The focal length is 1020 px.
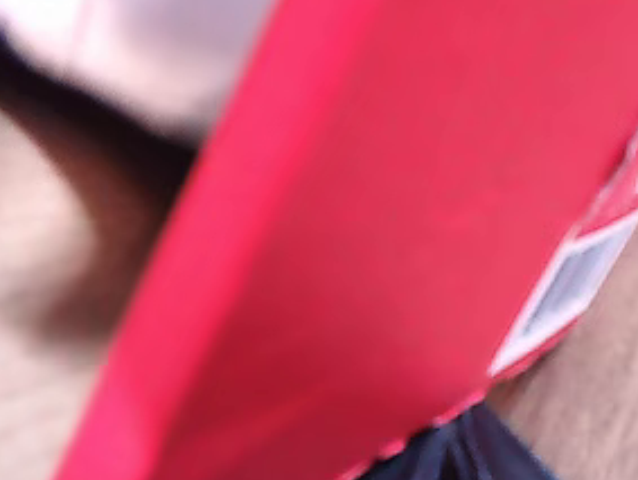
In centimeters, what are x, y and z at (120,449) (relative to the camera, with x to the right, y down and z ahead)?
(-1.2, 1.3, 6.7)

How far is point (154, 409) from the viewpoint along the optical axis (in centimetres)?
6.5

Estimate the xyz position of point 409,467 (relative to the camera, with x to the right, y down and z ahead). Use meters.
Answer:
(0.009, 0.024, 0.107)

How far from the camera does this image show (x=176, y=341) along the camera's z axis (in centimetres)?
6.4

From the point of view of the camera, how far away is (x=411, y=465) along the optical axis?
0.108m

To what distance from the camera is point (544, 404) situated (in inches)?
5.53

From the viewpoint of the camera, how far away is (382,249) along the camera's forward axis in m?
0.075

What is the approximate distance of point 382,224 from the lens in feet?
0.238

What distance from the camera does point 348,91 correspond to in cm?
5.9

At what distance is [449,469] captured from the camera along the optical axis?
113 millimetres

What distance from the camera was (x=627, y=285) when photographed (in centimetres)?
13.1
